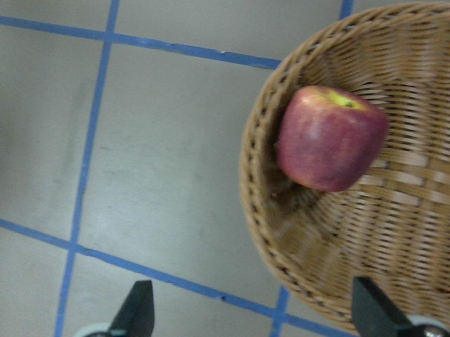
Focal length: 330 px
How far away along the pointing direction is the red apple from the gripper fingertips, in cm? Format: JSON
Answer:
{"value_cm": 7.0}
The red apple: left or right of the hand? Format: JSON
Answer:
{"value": "right"}
